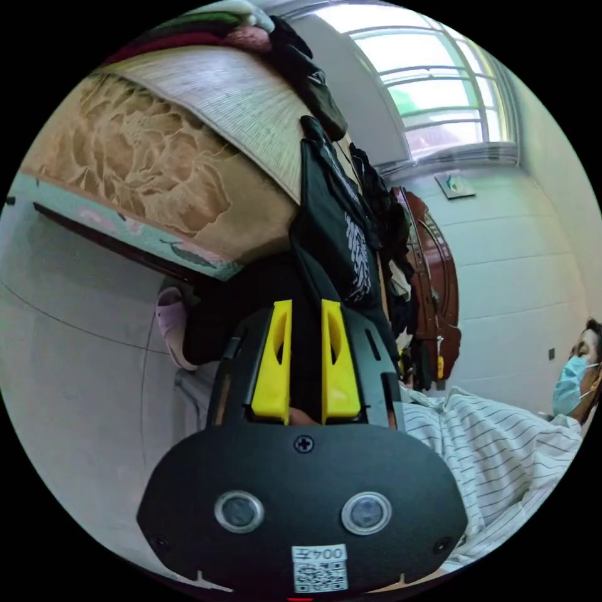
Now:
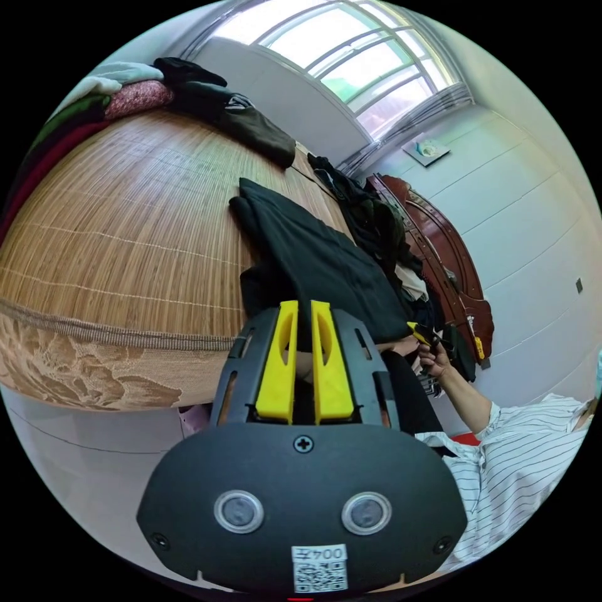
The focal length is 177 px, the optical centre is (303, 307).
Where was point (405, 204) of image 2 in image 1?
[417, 222]
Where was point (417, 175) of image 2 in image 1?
[437, 203]
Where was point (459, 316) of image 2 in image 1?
[431, 332]
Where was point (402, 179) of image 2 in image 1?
[423, 200]
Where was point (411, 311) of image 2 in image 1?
[392, 303]
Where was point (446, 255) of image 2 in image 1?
[437, 277]
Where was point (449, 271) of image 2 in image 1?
[435, 292]
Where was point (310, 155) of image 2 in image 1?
[352, 145]
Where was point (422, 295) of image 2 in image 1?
[406, 293]
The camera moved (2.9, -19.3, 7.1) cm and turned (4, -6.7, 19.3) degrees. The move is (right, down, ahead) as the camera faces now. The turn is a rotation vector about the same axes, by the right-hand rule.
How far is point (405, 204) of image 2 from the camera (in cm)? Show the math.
In image 1: (417, 222)
Lens distortion: too large to triangulate
Depth ≈ 172.9 cm
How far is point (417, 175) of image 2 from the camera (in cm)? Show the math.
In image 1: (437, 203)
Lens distortion: too large to triangulate
Depth ≈ 165.0 cm
